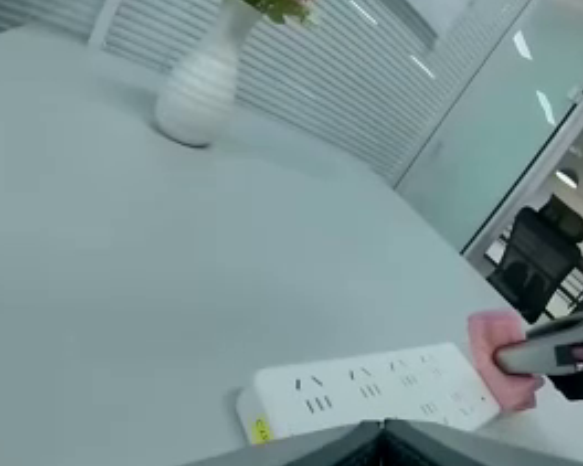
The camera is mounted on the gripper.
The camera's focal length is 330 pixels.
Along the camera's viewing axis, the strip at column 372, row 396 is 0.190 m out.
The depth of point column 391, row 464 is 0.086 m.
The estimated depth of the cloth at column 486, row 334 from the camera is 0.269 m.
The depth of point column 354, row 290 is 0.350 m.
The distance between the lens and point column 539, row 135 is 1.578 m.
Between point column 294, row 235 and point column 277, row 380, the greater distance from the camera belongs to point column 294, row 235.
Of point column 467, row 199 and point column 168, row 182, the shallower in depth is point column 168, row 182.
